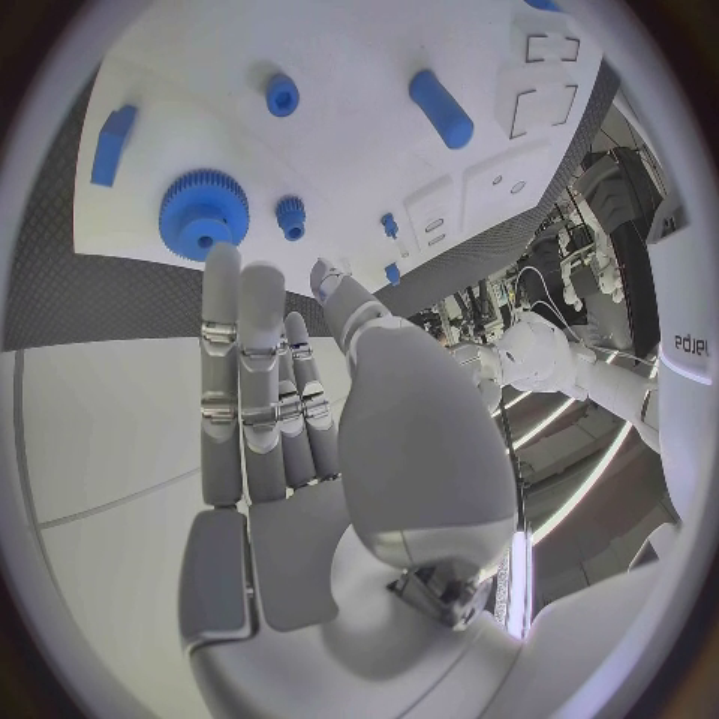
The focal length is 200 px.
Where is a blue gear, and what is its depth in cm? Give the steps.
Position in the image: (291, 210)
Edges: (290, 196), (290, 240)
Apparent size = 240 − 196 = 44 px
True size ≈ 2.7 cm
Depth = focal length × true size ÷ apparent size = 200 × 2.7 ÷ 44 = 12.3 cm
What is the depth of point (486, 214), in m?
0.218
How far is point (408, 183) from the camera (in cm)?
14.9
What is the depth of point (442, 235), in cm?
23.7
